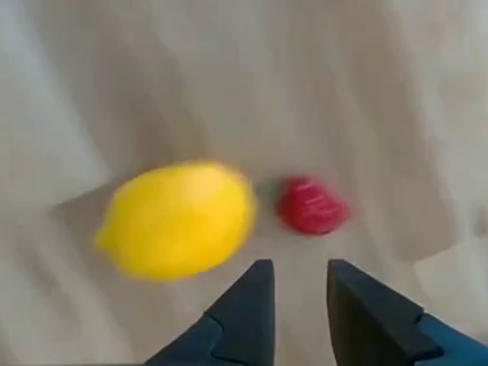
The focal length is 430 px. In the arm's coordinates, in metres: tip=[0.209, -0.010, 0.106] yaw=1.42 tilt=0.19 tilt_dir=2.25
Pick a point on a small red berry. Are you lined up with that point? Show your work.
Small red berry: at (314, 211)
Spot straight below the gripper: (258, 190)
Offset right in the picture ≈ 0.026 m
Offset up in the picture ≈ -0.007 m
Picture right, in the arm's axes = (cos(yaw), sin(yaw)) = (cos(1.42), sin(1.42)) = (0.150, 0.989)
Picture up, in the arm's axes = (-sin(yaw), cos(yaw)) = (-0.989, 0.150)
Move = offset right × picture right + offset up × picture up = 0.026 × (0.150, 0.989) + (-0.007) × (-0.989, 0.150) = (0.011, 0.025) m
Goal = tip + move = (0.209, -0.010) + (0.011, 0.025) = (0.220, 0.015) m
Length of the move = √(0.011² + 0.025²) = 0.027 m
Lined up (within 0.02 m)? 0.027 ≥ 0.02, so no
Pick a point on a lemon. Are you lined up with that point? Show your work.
Lemon: at (179, 212)
Spot straight below the gripper: (258, 190)
Offset right in the picture ≈ -0.037 m
Offset up in the picture ≈ 0.000 m
Picture right, in the arm's axes = (cos(yaw), sin(yaw)) = (cos(1.42), sin(1.42)) = (0.150, 0.989)
Picture up, in the arm's axes = (-sin(yaw), cos(yaw)) = (-0.989, 0.150)
Move = offset right × picture right + offset up × picture up = -0.037 × (0.150, 0.989) + 0.000 × (-0.989, 0.150) = (-0.006, -0.037) m
Goal = tip + move = (0.209, -0.010) + (-0.006, -0.037) = (0.203, -0.047) m
Length of the move = √((-0.006)² + (-0.037)²) = 0.037 m
Lined up (within 0.02 m)? 0.037 ≥ 0.02, so no
